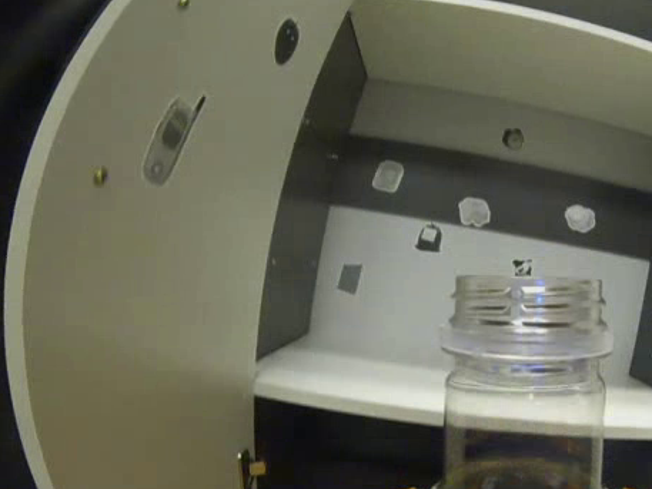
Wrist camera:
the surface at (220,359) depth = 318 millimeters.
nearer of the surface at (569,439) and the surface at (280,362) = The surface at (569,439).
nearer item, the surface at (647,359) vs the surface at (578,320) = The surface at (578,320).
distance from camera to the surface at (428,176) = 625 millimeters.
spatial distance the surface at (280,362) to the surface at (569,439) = 412 millimeters.
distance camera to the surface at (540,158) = 596 millimeters.
